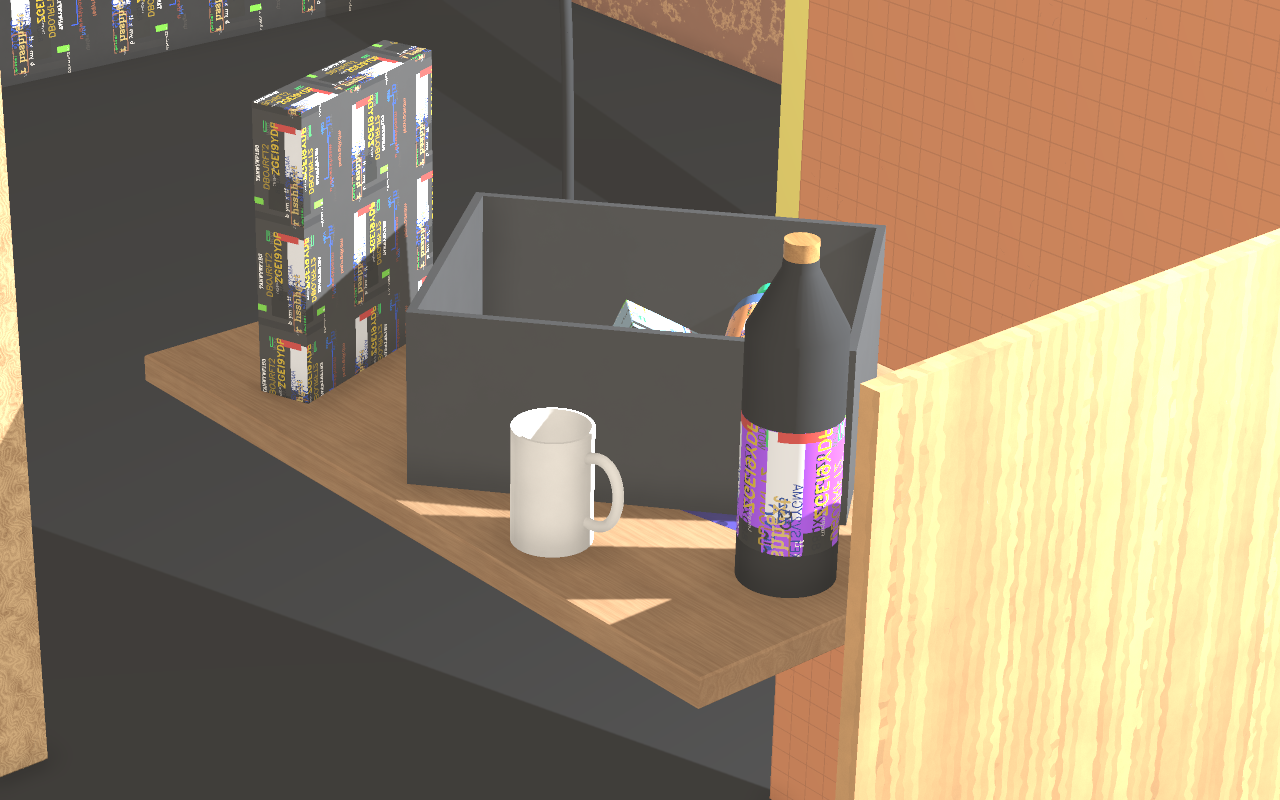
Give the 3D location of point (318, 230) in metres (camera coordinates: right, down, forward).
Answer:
(-0.302, -0.159, 2.844)

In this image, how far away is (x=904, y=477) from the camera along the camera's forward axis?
2.229 metres

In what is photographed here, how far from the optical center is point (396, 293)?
2993mm

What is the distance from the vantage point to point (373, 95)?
2873 millimetres

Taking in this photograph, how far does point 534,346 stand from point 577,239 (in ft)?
0.958

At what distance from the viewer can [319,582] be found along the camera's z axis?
4433 millimetres

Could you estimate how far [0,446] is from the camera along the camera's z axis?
3.754m

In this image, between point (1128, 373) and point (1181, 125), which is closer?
point (1128, 373)

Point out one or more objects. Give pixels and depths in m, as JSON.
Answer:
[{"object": "box", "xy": [341, 216], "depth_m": 2.873}]

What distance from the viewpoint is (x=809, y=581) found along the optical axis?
2.571 m

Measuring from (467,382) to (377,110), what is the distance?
33.5 cm

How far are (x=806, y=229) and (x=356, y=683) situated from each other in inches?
58.83

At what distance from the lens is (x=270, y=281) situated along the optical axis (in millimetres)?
2866

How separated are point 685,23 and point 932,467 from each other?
452.1 centimetres

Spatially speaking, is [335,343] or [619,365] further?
[335,343]

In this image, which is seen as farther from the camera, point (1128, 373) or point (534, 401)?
point (534, 401)

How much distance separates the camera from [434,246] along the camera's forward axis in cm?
561.5

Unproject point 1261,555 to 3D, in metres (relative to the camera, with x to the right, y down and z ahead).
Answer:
(0.533, 0.133, 2.600)
